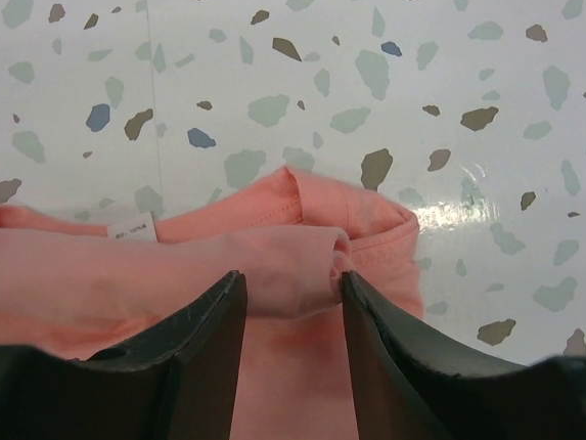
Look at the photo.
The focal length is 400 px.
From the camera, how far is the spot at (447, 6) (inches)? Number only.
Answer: 8.2
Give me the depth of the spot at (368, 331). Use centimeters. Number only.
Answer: 9.4
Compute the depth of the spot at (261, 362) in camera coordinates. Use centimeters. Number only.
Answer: 18.8
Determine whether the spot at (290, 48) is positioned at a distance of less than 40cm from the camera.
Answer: yes
